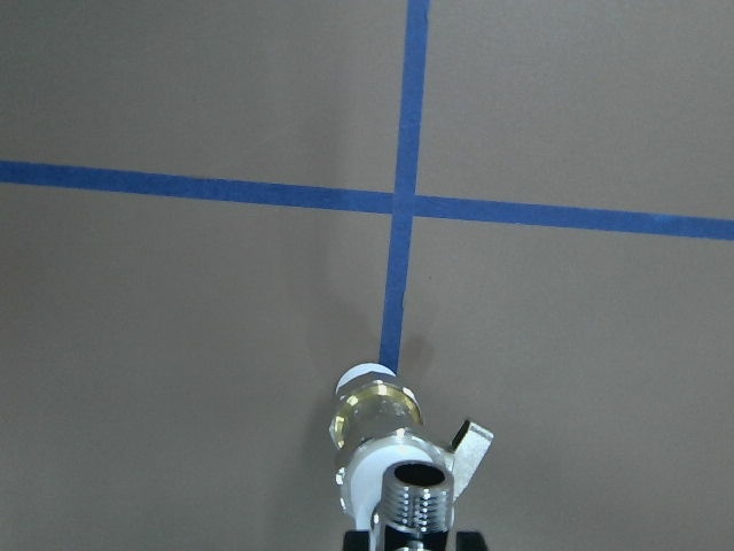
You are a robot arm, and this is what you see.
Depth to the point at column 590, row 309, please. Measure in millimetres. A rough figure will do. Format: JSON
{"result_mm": 262}
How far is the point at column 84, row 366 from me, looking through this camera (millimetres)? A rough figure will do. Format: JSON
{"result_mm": 257}
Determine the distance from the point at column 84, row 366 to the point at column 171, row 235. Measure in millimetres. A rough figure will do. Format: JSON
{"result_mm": 78}
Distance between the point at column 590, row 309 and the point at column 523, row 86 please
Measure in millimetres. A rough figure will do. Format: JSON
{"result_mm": 112}
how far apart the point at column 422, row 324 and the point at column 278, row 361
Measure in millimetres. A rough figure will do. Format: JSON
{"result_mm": 73}
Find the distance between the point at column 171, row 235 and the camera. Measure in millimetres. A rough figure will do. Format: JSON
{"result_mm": 249}
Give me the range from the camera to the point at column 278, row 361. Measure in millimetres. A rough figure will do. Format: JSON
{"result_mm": 260}
